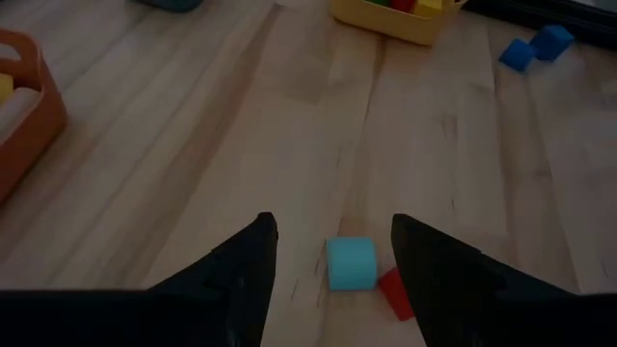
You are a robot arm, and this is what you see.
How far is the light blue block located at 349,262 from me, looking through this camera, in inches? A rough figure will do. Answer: It's 8 in away.
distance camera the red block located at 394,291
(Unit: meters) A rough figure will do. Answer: Maybe 0.19 m.
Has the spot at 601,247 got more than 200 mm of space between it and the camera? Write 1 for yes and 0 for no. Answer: 1
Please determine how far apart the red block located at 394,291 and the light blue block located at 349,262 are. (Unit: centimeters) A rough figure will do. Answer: Close to 3 cm.
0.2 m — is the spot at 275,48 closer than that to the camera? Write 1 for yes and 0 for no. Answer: 0
